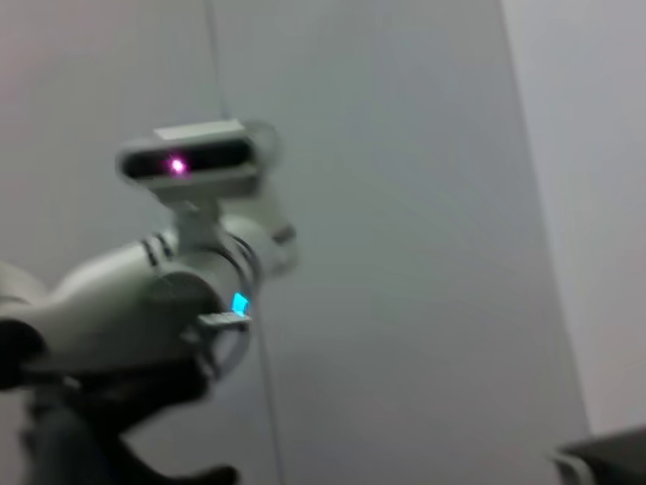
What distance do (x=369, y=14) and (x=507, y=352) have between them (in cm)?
45.2

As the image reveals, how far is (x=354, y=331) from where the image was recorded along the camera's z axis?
83.4 centimetres

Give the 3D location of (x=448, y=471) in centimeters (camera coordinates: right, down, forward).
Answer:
(14.0, 25.7, 82.3)

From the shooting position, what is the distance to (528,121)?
942 millimetres

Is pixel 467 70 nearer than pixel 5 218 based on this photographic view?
No

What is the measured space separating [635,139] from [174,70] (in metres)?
0.513

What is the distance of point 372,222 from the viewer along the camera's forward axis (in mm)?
867

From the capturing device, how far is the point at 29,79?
0.807 metres

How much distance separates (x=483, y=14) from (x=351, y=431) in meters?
0.559

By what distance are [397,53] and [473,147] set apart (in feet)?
0.501

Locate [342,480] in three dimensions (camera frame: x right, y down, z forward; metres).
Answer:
(0.021, 0.260, 0.795)

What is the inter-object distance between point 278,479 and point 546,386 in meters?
0.337

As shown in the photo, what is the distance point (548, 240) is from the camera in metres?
0.915

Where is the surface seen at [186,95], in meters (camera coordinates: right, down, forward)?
(-0.160, -0.172, 0.845)

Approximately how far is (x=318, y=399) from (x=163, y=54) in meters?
0.436

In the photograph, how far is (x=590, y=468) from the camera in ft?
1.500

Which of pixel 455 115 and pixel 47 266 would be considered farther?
pixel 455 115

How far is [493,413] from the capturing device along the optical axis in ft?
2.790

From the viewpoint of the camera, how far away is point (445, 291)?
0.869 metres

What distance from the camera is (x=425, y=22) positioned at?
93.5cm
